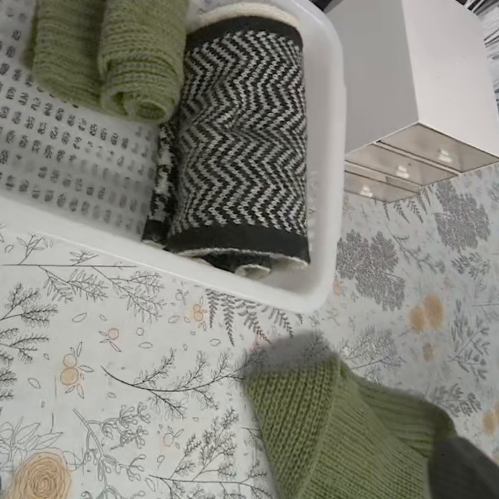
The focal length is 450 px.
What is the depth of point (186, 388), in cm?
37.9
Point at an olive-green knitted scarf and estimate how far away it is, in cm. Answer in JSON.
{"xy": [352, 435], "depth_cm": 44.0}
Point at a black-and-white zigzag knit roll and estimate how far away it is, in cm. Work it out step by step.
Position in the image: (240, 114)
Opposite edges: (176, 145), (306, 145)
Size in the image = 306 - 176 = 130 px
Physical size: about 10.6 cm
Depth = focal length * physical size / size in the image = 450 * 10.6 / 130 = 36.7 cm
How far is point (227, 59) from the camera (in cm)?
37.3
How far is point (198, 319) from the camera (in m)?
0.401
